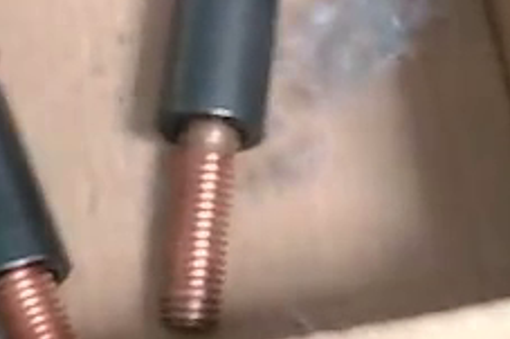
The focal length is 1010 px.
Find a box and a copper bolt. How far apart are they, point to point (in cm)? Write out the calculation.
Box: at (466, 225), depth ≈ 15.9 cm
Copper bolt: at (203, 162), depth ≈ 15.6 cm
Offset across the image ≈ 4.2 cm
Depth offset = 15.9 - 15.6 = 0.3 cm
Total distance = √(offset across the image² + depth offset²) = √(4.2² + 0.3²) = 4.2 cm
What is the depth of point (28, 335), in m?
0.154
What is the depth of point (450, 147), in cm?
16.3
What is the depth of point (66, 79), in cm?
17.5
